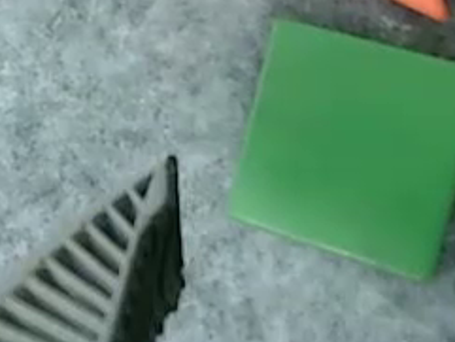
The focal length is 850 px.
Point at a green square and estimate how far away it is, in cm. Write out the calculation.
Position in the image: (359, 125)
Edges: (332, 248), (382, 45)
Apparent size = √((382 − 332)² + (248 − 45)²) = 209 px
True size ≈ 3.4 cm
Depth = focal length × true size ÷ apparent size = 850 × 3.4 ÷ 209 = 13.8 cm
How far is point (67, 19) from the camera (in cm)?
16.1
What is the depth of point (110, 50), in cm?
15.9
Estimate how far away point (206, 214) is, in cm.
15.4
